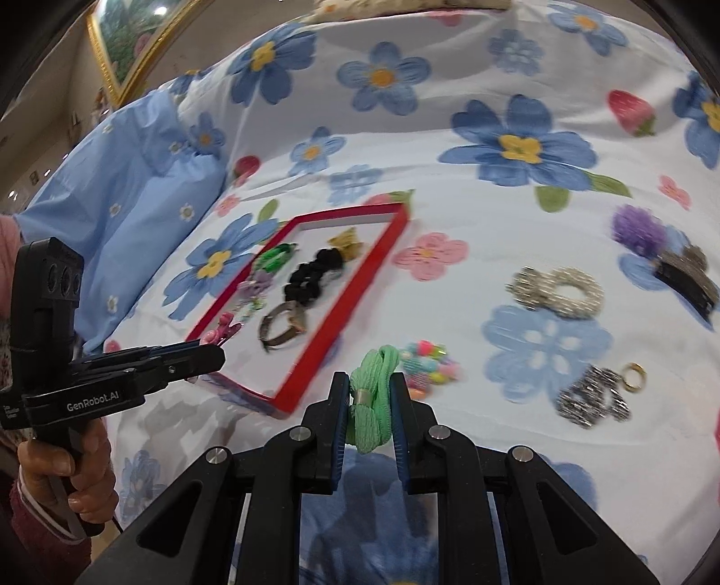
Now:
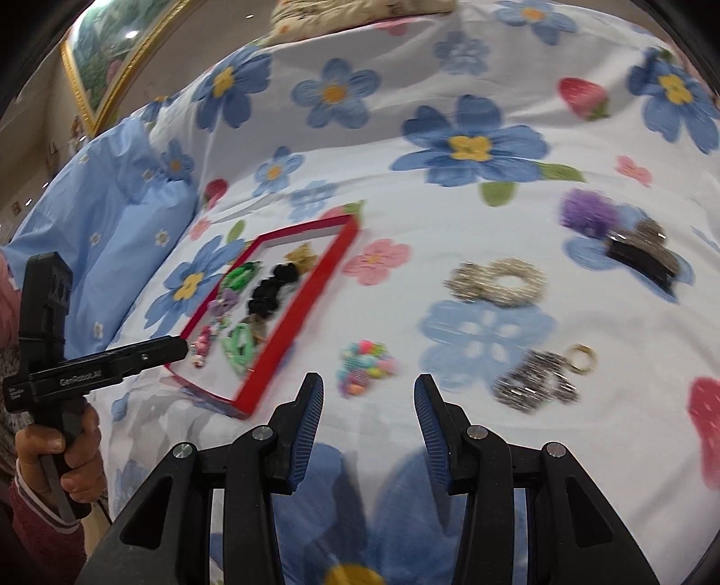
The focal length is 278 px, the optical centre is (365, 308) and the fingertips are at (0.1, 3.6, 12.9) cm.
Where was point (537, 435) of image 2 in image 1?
[593, 450]
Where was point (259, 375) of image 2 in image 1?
[302, 370]
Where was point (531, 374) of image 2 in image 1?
[591, 389]
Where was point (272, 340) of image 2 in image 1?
[317, 331]
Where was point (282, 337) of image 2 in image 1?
[328, 329]
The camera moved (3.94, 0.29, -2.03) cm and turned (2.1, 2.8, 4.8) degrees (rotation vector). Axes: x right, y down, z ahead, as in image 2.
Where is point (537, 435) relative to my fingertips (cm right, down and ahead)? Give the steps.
In image 1: (593, 450)
Lens distortion: too large to triangulate
Estimated depth ~ 13.9 cm
Right of the camera ~ 10.9 cm
Down from the camera ~ 8.1 cm
Offset = (right, down, depth) - fingertips = (10.9, 8.1, 13.9) - (0.1, 3.6, 12.9) = (10.8, 4.5, 1.0) cm
Between the fingers? no
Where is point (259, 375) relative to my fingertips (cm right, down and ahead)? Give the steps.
In image 1: (302, 370)
Lens distortion: too large to triangulate
Estimated depth ~ 23.5 cm
Right of the camera ~ -9.7 cm
Down from the camera ~ 6.0 cm
Offset = (right, down, depth) - fingertips = (-9.7, 6.0, 23.5) - (0.1, 3.6, 12.9) = (-9.8, 2.4, 10.6) cm
Between the fingers? no
